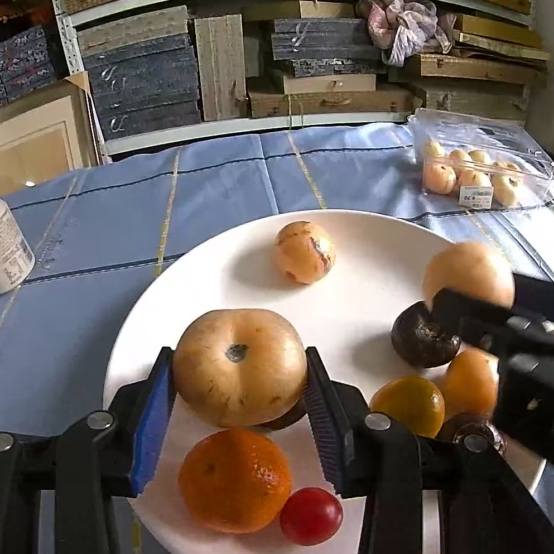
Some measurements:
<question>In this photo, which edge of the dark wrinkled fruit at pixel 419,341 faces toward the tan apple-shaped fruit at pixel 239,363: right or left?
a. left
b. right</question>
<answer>a</answer>
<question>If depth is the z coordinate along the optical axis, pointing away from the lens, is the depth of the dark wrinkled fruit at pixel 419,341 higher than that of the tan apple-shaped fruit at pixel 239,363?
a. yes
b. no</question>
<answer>a</answer>
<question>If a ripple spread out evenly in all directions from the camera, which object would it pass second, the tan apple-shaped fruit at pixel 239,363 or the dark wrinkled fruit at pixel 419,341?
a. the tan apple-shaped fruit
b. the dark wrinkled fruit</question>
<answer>b</answer>
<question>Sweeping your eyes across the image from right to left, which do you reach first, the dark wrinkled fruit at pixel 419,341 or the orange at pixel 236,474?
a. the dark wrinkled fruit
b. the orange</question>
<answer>a</answer>
